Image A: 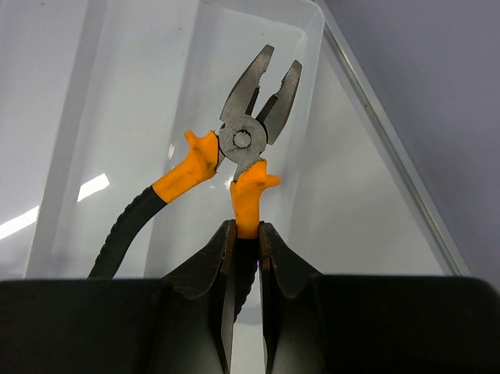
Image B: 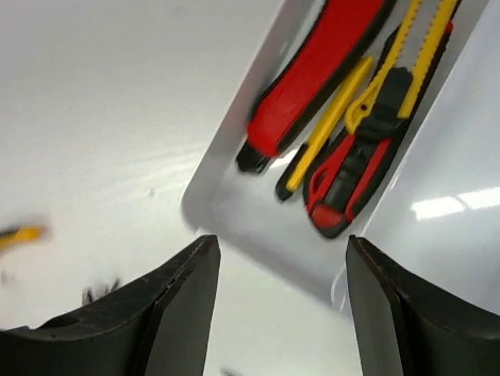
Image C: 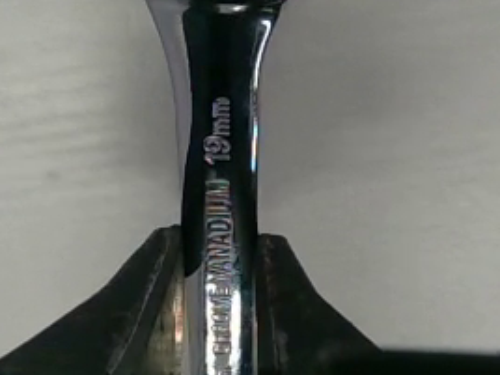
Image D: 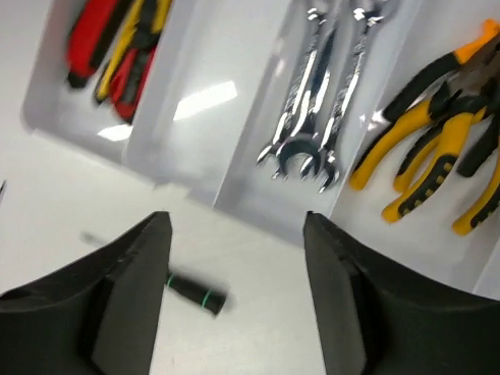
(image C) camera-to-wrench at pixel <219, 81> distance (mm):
121
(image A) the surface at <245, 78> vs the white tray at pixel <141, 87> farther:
white tray at pixel <141, 87>
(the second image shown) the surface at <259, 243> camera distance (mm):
272
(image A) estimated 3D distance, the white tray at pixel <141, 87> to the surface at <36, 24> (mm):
98
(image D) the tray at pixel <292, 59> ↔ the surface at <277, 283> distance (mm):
177
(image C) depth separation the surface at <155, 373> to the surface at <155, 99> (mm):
46
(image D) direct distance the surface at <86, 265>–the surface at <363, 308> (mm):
61
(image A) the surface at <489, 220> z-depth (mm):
279
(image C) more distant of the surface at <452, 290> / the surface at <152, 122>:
surface at <452, 290>
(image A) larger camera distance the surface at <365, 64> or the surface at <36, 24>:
surface at <365, 64>
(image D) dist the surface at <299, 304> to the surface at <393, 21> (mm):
225
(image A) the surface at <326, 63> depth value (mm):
284
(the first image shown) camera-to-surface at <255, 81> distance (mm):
133
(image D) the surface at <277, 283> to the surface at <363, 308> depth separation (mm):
250
